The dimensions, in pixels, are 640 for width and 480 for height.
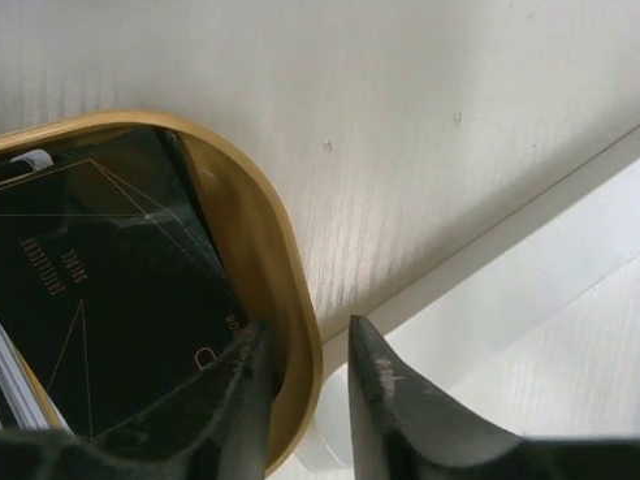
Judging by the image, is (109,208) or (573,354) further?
(573,354)

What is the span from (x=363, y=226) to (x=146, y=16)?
8.9 centimetres

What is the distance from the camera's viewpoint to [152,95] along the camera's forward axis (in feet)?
0.535

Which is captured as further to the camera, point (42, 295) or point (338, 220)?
point (338, 220)

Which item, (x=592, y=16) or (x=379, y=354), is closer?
(x=379, y=354)

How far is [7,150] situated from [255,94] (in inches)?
2.72

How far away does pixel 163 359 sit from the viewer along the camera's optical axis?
149mm

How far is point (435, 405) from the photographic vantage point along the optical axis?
87 millimetres

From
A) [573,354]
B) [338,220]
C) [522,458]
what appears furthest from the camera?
[573,354]

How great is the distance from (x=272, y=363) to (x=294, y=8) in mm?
102

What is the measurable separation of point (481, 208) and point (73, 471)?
0.171 meters

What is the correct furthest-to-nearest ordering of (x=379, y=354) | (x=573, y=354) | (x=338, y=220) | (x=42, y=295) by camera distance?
(x=573, y=354) > (x=338, y=220) > (x=42, y=295) > (x=379, y=354)

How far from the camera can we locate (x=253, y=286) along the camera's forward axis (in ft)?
0.507

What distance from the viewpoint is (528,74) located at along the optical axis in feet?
0.603

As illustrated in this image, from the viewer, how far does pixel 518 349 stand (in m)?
0.202

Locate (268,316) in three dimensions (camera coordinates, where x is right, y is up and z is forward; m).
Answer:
(-0.014, -0.021, 0.153)

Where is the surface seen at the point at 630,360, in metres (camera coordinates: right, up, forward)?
(0.118, -0.046, 0.212)

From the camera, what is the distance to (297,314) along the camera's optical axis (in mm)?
140

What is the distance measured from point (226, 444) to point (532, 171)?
0.153 metres

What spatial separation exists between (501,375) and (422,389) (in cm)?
12.1

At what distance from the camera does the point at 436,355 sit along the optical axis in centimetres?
17.4

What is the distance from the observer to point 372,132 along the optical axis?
0.177 metres

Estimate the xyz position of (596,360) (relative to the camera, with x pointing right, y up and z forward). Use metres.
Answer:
(0.103, -0.045, 0.209)
